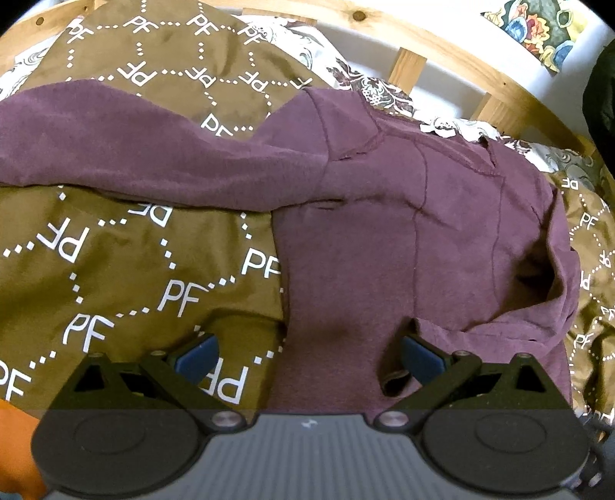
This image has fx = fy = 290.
How far off is the maroon sweatshirt located at x=404, y=230 from whoever took this picture (cm)?
26.5
is the camera less than 65 cm away from the wooden bed rail located at x=441, y=42
Yes
How far back from the lens is the floral sheet located at x=368, y=89 (cm)?
37.2
Which object, the point at x=178, y=319 or the point at x=441, y=208, has more distance to the camera?
point at x=441, y=208
dist the floral sheet located at x=368, y=89 to the maroon sweatshirt located at x=404, y=230 (cm)?
26.1
Looking at this photo, what's the depth of the point at x=275, y=74 (cm)?
29.7
quick check: the point at x=311, y=49 or the point at x=132, y=210 closer to cam?
point at x=132, y=210
